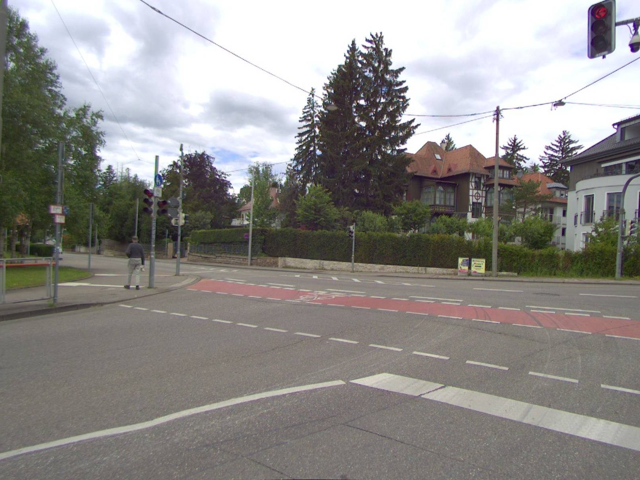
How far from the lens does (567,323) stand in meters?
7.36

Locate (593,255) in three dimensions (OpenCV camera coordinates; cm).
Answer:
(1633, 87, 2378)

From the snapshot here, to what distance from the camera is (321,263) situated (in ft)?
101

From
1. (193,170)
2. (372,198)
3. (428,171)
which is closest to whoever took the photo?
(372,198)

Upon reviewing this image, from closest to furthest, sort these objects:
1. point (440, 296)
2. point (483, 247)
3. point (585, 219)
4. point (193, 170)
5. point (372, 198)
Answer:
1. point (440, 296)
2. point (483, 247)
3. point (585, 219)
4. point (372, 198)
5. point (193, 170)

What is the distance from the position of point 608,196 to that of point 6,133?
131 feet

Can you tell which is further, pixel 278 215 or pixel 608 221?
pixel 278 215

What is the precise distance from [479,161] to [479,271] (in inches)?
1319

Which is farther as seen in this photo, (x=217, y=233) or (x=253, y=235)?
(x=217, y=233)

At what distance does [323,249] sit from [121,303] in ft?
73.3

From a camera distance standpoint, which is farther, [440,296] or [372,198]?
[372,198]

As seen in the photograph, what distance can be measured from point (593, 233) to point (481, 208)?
904 inches

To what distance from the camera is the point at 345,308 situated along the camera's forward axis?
8.84m

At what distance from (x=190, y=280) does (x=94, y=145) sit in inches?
450

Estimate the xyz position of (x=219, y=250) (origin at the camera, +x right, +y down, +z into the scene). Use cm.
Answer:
(-990, 95, 3853)

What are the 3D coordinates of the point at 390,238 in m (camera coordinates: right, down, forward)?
(5.08, -0.10, 28.58)

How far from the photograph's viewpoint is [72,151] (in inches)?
773

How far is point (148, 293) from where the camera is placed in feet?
36.9

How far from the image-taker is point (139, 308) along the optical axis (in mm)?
8905

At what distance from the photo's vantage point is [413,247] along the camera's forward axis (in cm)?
2774

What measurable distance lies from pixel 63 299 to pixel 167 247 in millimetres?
41947

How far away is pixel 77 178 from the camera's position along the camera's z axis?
65.7ft

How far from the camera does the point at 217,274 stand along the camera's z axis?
1846cm
